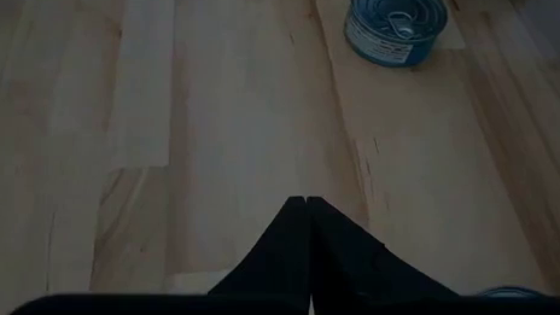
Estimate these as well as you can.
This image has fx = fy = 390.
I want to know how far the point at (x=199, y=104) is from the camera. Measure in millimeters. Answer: I'd estimate 315 millimeters.
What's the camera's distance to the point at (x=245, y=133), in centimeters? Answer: The camera is 30.5 centimeters from the point at (x=245, y=133).
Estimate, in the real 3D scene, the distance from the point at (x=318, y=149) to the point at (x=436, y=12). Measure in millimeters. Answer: approx 168 millimeters
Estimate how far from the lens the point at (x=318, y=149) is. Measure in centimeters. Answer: The point at (x=318, y=149) sits about 30.4 centimeters away.
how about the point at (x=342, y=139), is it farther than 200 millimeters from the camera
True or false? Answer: true
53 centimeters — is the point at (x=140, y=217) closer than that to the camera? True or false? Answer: true
